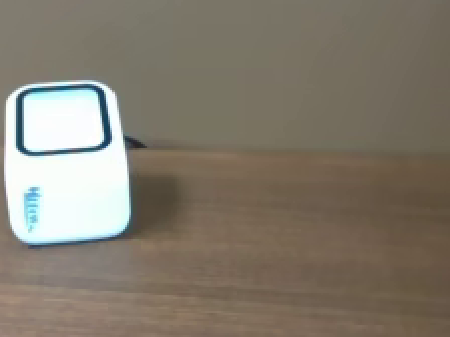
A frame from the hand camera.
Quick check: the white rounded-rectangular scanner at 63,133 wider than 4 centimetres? yes
